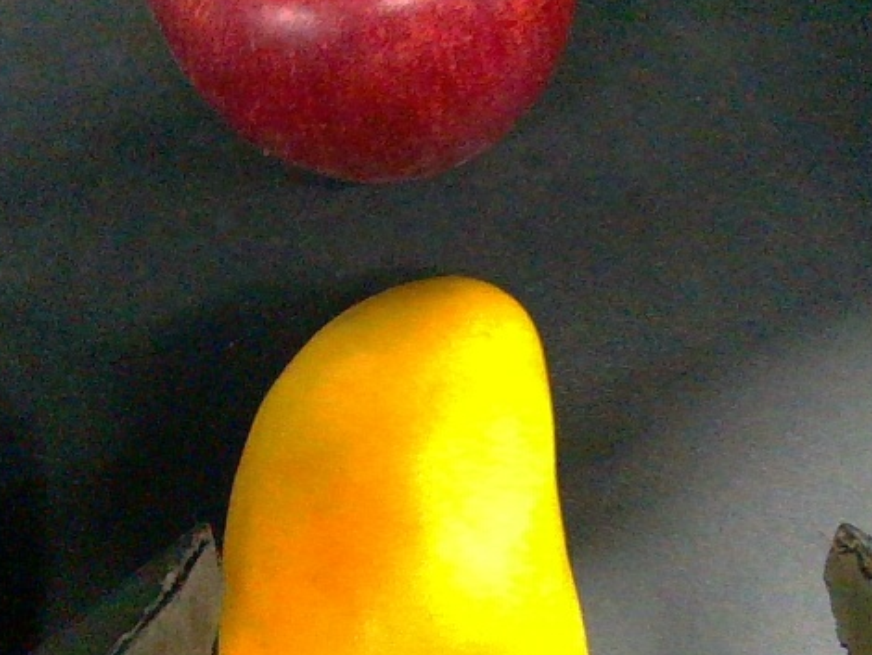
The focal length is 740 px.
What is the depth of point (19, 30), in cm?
18.6
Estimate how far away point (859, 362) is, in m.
0.169
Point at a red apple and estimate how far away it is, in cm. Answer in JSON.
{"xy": [375, 52], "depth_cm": 12.2}
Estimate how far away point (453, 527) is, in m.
0.109
